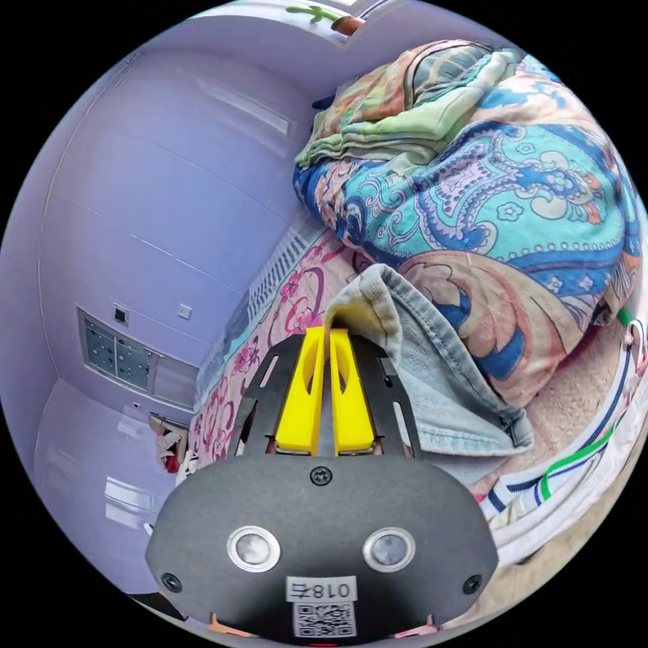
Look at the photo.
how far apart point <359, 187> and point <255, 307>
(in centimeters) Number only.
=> 75.3
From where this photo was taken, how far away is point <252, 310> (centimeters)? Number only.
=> 88.1
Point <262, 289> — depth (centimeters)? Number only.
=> 90.7
